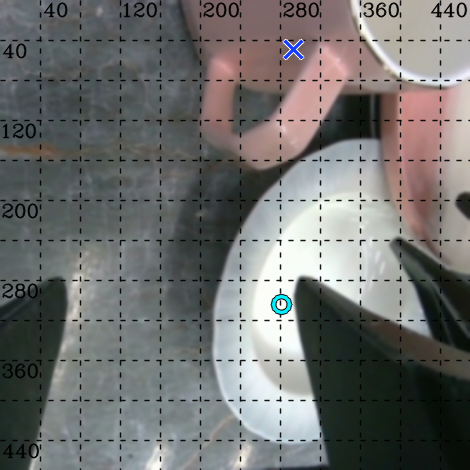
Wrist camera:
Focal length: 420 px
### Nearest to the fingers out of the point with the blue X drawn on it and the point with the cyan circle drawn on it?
The point with the blue X drawn on it.

